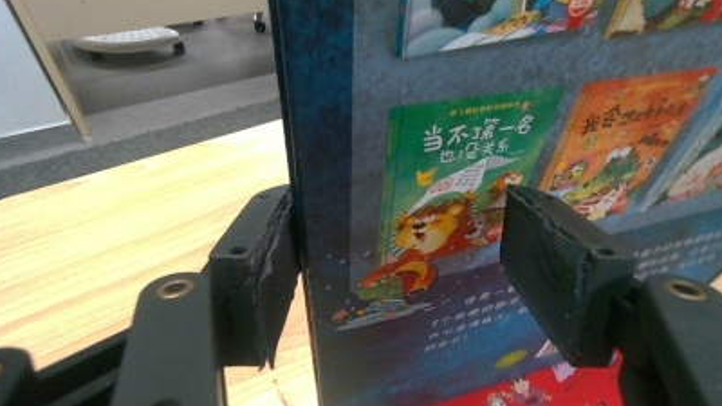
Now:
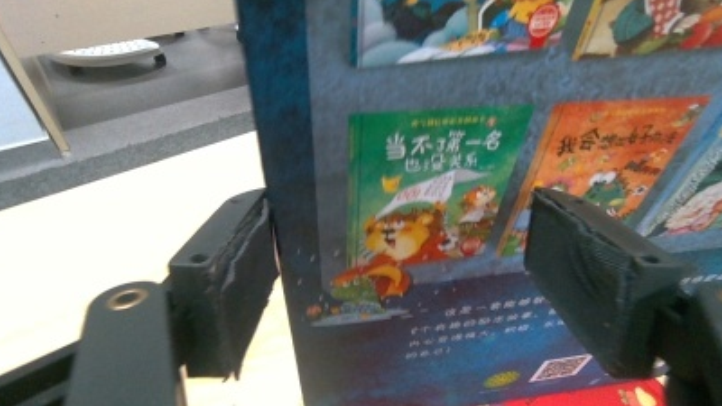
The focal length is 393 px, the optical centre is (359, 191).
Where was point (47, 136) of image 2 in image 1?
[69, 120]
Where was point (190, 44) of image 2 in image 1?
[208, 33]
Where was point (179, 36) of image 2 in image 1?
[197, 25]
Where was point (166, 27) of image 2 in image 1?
[186, 16]
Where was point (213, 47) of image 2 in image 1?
[231, 37]
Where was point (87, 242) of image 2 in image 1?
[128, 219]
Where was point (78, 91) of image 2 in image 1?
[98, 76]
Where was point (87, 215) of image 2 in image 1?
[126, 193]
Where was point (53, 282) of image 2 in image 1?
[97, 256]
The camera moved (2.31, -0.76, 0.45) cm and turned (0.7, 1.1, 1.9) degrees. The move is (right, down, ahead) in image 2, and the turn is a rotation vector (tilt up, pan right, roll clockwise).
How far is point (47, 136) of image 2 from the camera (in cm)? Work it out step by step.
Same point in image 1: (69, 120)
Lens distortion: small
Corrected for the turn = (69, 120) rotated by (-0.7, -1.1, -1.9) degrees = (56, 134)
Parallax in x = 56 - 47 = 9 px, too small to triangulate
Depth by eye ~ 123.8 cm
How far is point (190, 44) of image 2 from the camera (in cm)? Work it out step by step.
Same point in image 1: (208, 33)
Lens distortion: small
Corrected for the turn = (208, 33) rotated by (-0.7, -1.1, -1.9) degrees = (195, 43)
Parallax in x = 195 - 190 = 5 px, too small to triangulate
Depth by eye ~ 195.9 cm
